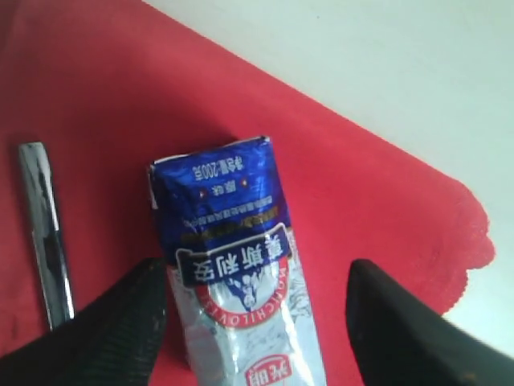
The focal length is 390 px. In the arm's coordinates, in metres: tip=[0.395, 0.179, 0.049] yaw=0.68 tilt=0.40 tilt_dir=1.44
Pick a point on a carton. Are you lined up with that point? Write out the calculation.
Carton: at (234, 242)
Going straight down, the gripper lands at: (236, 263)
Error right in the image: about -0.002 m
Error up in the image: about 0.008 m
Image right, in the arm's axes = (cos(yaw), sin(yaw)) = (cos(0.68), sin(0.68)) = (0.778, 0.629)
Image up, in the arm's axes = (-sin(yaw), cos(yaw)) = (-0.629, 0.778)
Move = error right * image right + error up * image up = -0.002 * (0.778, 0.629) + 0.008 * (-0.629, 0.778) = (-0.007, 0.005) m
Target = tip + move = (0.395, 0.179) + (-0.007, 0.005) = (0.388, 0.184) m
Distance to move = sqrt((-0.007)^2 + 0.005^2) = 0.009 m
Lined up (within 0.02 m)? 0.009 < 0.02, so yes
